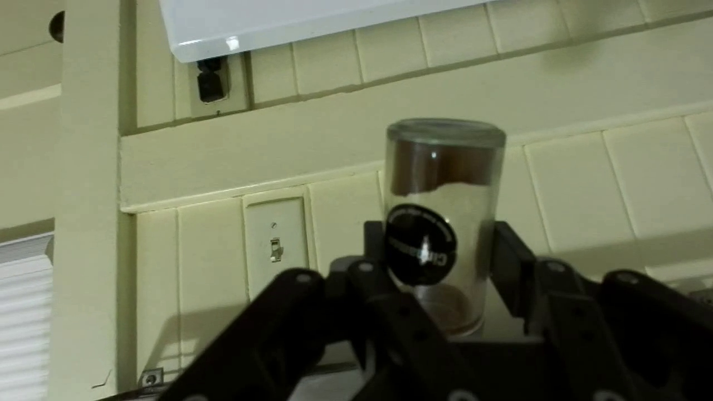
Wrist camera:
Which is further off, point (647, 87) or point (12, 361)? Point (12, 361).
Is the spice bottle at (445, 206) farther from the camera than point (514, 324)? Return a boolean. False
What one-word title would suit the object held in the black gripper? Cinnamon
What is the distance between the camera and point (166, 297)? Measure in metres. Approx. 0.475 m.
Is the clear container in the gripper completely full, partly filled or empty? It is partly filled.
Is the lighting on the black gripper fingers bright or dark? Dark, mostly in shadow
